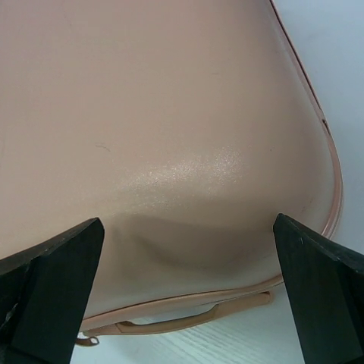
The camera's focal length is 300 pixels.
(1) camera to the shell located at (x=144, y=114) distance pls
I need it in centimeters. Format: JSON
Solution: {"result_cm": 19}
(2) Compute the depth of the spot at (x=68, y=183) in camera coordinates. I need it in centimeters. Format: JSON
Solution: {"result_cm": 20}
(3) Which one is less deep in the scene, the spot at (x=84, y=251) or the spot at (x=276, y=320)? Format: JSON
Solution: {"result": "spot at (x=84, y=251)"}
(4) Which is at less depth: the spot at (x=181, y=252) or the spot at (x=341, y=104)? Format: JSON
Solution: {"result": "spot at (x=181, y=252)"}
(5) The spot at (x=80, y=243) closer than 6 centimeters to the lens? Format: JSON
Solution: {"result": false}
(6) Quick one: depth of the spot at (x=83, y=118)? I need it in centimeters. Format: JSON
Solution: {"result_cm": 21}
